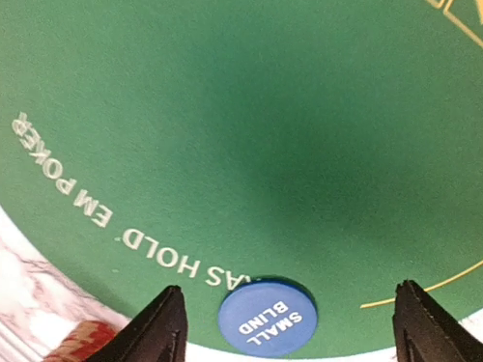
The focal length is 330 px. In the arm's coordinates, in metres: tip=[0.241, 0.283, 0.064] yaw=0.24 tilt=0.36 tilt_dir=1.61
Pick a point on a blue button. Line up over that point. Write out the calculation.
Blue button: pixel (267, 319)
Going straight down, the gripper lands at: (281, 239)
Offset right in the image ≈ -0.008 m
Offset up in the image ≈ -0.042 m
Image right, in the arm's axes = (cos(yaw), sin(yaw)) = (cos(0.24), sin(0.24)) = (0.971, 0.238)
Image up, in the arm's axes = (-sin(yaw), cos(yaw)) = (-0.238, 0.971)
Move = offset right × image right + offset up × image up = -0.008 × (0.971, 0.238) + (-0.042) × (-0.238, 0.971) = (0.002, -0.043) m
Goal = tip + move = (0.241, 0.283) + (0.002, -0.043) = (0.243, 0.240) m
Distance to move = √(0.002² + (-0.043)²) = 0.043 m
Lined up already (within 0.02 m)? 0.043 ≥ 0.02, so no
